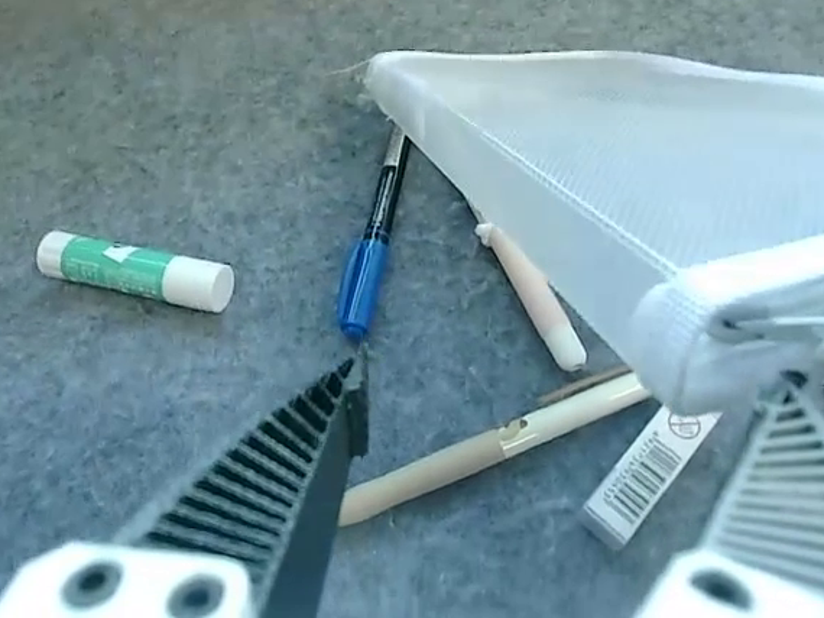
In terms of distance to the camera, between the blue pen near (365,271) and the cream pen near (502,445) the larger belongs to the blue pen.
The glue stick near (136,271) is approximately 2 centimetres in width.
